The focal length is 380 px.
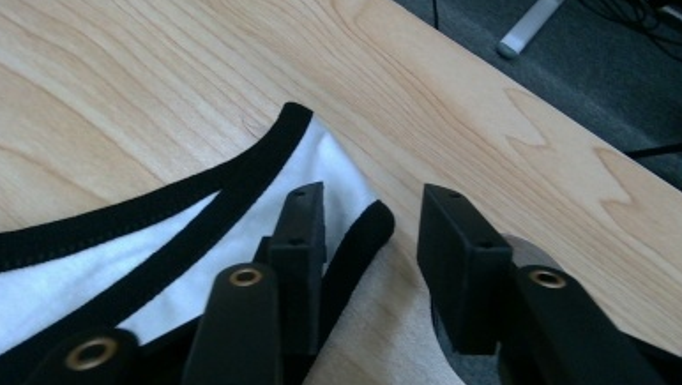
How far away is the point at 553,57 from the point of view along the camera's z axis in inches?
49.24

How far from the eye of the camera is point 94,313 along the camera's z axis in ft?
0.291

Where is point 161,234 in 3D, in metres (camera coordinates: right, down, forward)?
(-0.050, 0.012, 0.106)

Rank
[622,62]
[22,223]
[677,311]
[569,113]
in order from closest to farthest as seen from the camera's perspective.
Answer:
[22,223] → [677,311] → [569,113] → [622,62]

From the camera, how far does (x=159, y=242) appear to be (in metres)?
0.104

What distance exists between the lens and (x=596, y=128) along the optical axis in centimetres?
114.4

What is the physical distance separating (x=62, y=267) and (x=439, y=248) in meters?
0.094

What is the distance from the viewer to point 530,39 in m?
1.267

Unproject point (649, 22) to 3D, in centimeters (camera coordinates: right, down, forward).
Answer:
(114.0, -63.0, 142.1)

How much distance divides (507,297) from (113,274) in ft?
0.308

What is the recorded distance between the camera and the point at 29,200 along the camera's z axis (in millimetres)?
104

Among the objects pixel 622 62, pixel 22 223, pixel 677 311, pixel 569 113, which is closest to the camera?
pixel 22 223

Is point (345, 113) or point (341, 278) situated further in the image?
point (345, 113)

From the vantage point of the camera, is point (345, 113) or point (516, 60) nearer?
point (345, 113)

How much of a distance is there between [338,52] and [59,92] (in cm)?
9.5

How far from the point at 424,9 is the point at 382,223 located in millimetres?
1314

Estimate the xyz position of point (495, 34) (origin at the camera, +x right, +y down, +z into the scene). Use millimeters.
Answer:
(507, -518, 1255)

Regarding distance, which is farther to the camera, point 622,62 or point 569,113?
point 622,62

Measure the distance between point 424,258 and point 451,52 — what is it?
100 mm

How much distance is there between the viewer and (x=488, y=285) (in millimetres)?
71

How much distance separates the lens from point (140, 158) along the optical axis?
0.115m

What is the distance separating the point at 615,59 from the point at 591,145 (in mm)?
1486

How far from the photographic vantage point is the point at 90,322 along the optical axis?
0.084 meters
